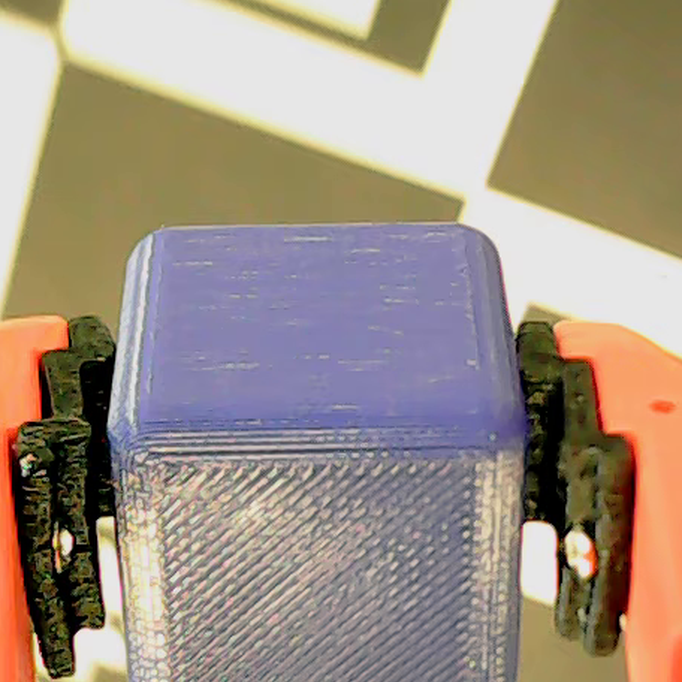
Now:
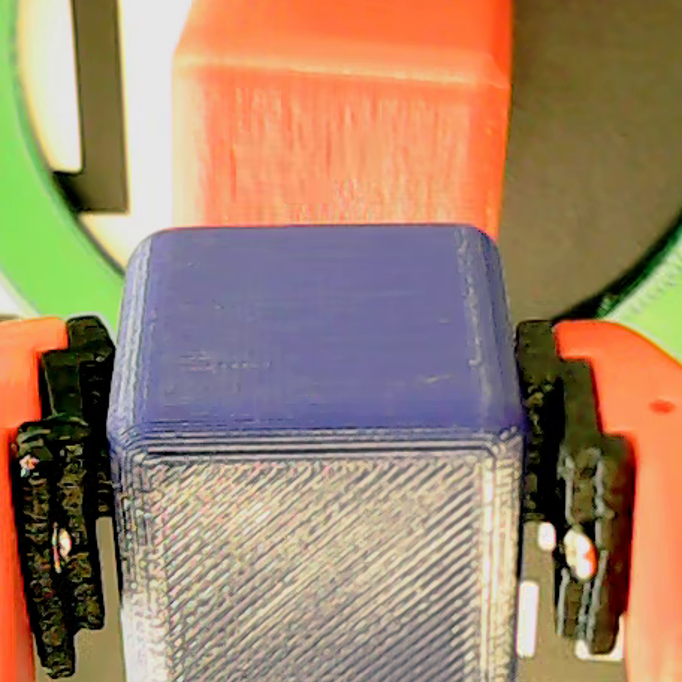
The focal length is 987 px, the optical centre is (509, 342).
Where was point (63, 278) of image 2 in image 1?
out of view
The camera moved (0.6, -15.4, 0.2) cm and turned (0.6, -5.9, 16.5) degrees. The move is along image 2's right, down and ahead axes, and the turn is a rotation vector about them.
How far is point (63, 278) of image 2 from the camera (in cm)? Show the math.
Same point in image 1: out of view, so can't triangulate
Depth ≈ 10.1 cm
